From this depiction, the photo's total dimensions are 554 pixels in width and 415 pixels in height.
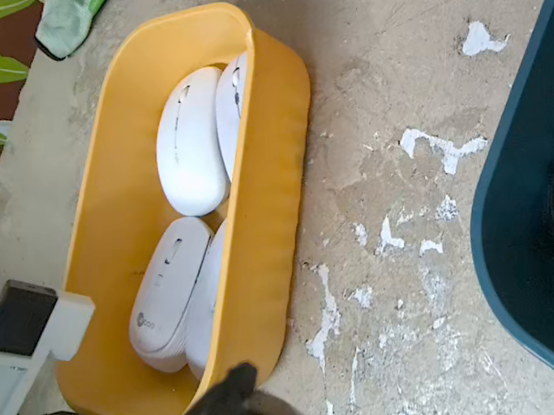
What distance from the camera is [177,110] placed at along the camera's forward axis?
45.3 cm

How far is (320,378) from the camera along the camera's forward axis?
0.37 m

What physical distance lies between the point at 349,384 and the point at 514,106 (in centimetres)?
19.9

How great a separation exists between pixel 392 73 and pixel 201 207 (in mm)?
171

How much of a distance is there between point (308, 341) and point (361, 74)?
0.17 metres

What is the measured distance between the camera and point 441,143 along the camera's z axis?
31.8 cm

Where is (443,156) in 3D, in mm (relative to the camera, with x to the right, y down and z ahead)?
(97, -27, 317)

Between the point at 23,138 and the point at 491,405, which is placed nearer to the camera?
the point at 491,405

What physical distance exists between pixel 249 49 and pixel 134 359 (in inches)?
8.88

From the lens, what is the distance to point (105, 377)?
441mm

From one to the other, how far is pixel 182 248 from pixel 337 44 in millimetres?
173

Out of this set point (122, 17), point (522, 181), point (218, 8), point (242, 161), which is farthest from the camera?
point (122, 17)

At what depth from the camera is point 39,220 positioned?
64.9cm

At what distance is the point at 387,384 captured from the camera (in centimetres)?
33.3

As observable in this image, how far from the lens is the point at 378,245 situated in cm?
34.5

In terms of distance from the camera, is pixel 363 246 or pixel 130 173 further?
pixel 130 173

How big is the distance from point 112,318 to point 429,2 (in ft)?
1.01

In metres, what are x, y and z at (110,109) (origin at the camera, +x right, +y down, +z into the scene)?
(-0.116, -0.072, 0.463)

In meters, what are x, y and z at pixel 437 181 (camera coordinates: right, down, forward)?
(0.094, -0.013, 0.318)

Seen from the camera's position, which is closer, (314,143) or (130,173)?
(314,143)

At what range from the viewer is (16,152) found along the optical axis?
0.70m

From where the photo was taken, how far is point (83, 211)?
17.90 inches

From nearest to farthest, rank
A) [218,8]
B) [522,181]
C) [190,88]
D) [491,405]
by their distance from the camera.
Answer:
[522,181], [491,405], [218,8], [190,88]
